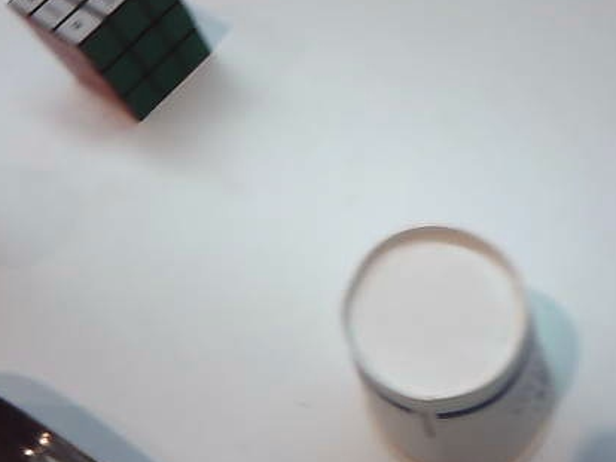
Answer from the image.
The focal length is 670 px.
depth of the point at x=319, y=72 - 35.0 centimetres
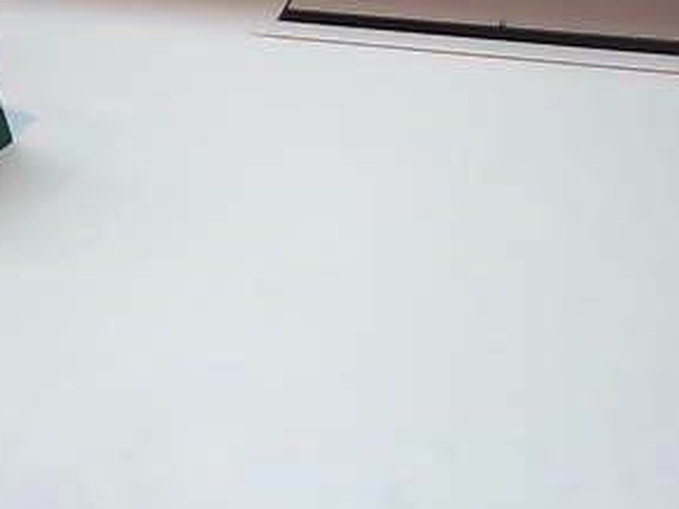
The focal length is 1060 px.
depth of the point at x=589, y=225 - 43.2 centimetres
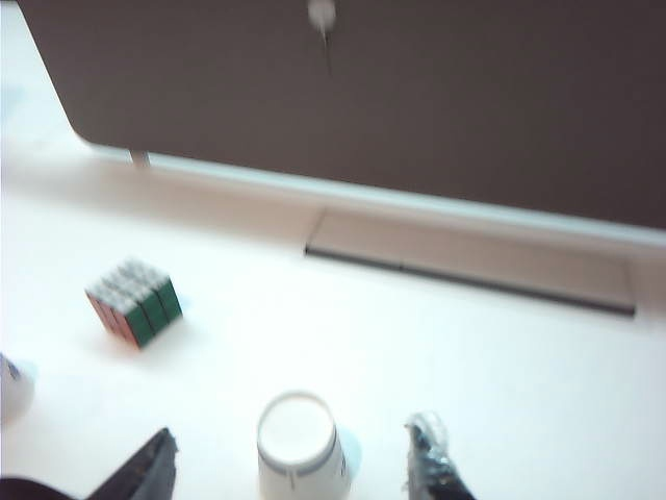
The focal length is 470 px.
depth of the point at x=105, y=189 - 69.2 centimetres
